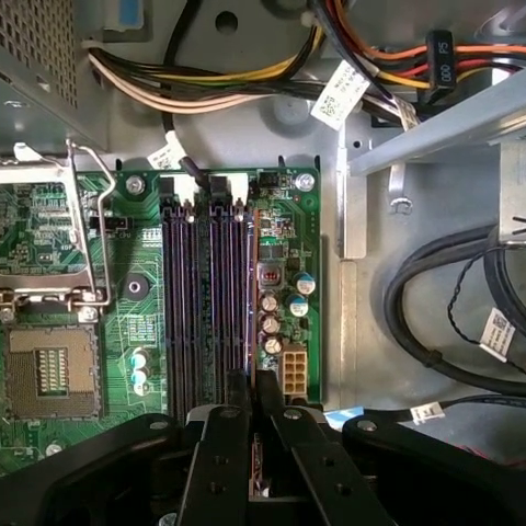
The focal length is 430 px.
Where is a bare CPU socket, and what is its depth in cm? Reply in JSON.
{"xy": [50, 367], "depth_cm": 18.8}
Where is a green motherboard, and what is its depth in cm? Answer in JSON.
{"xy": [134, 287], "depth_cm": 18.6}
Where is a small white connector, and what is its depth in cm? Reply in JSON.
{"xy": [295, 370], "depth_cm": 17.9}
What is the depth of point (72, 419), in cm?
19.0
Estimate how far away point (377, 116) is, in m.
0.18
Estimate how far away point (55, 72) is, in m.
0.13
